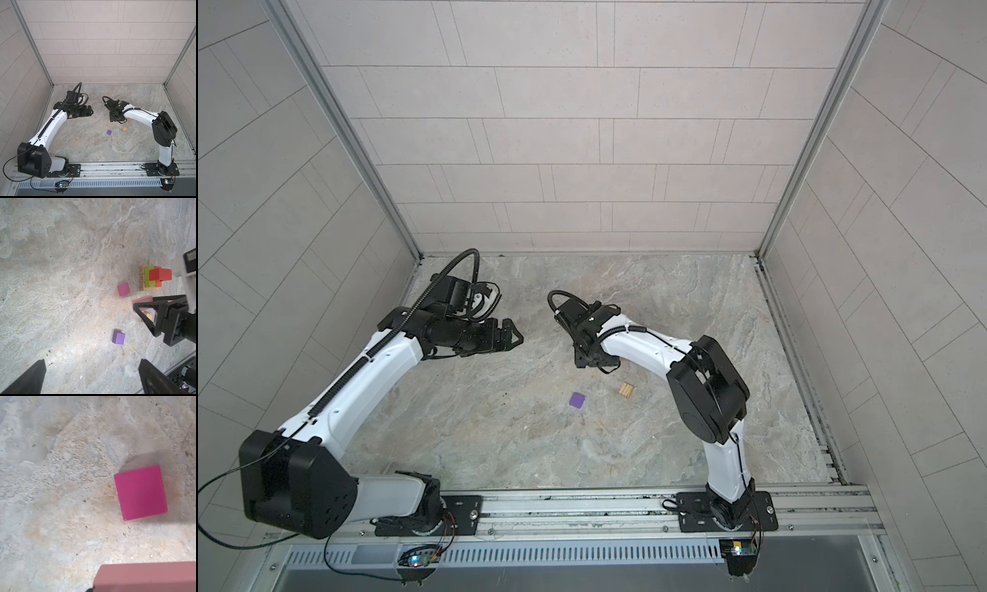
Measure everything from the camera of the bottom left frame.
1. Report the depth value at the point at (66,569).
A) 32.8 cm
B) 62.5 cm
C) 9.1 cm
D) 17.3 cm
D)
2. If I'm looking through this camera, how far away is the magenta cube @ (140,493)?
A) 20.4 cm
B) 13.0 cm
B)
3. In this picture, how far from the camera is the point at (157,584)?
A) 3.2 cm
B) 4.4 cm
C) 8.7 cm
D) 6.2 cm
C)
